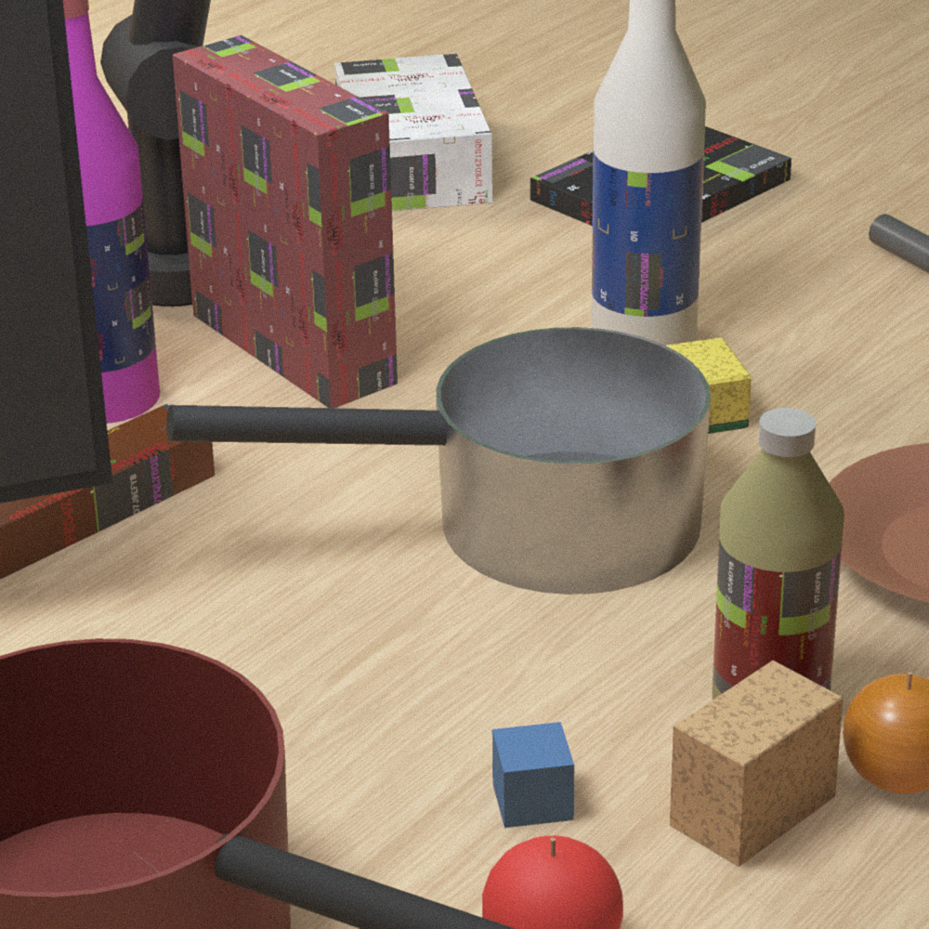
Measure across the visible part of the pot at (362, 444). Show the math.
Real size ~ 32.8 cm
Edges: (167, 430), (704, 470)
Size in pixels = sqrt((704 - 167)**2 + (470 - 430)**2) = 538 px
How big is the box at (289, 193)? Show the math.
Real size ~ 23.4 cm
Edges: (278, 54), (305, 392)
Size in pixels = sqrt((305 - 278)**2 + (392 - 54)**2) = 339 px
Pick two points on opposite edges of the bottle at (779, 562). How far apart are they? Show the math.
Real size ~ 14.2 cm
Edges: (774, 661), (787, 408)
Size in pixels = sqrt((787 - 774)**2 + (661 - 408)**2) = 253 px
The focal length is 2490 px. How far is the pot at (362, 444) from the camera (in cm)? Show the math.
Depth = focal length * real size / size in pixels = 2490 * 32.8 / 538 = 151.8 cm
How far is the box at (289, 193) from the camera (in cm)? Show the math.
Depth = focal length * real size / size in pixels = 2490 * 23.4 / 339 = 171.9 cm
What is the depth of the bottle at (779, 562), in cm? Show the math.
Depth = focal length * real size / size in pixels = 2490 * 14.2 / 253 = 139.8 cm
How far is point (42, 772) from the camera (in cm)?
131.9
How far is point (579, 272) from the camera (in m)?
1.89
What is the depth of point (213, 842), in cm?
132.1
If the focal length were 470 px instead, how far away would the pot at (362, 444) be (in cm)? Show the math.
Depth = focal length * real size / size in pixels = 470 * 32.8 / 538 = 28.7 cm
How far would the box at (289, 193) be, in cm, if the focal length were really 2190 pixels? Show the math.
Depth = focal length * real size / size in pixels = 2190 * 23.4 / 339 = 151.2 cm
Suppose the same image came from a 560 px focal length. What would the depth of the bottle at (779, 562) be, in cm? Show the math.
Depth = focal length * real size / size in pixels = 560 * 14.2 / 253 = 31.4 cm
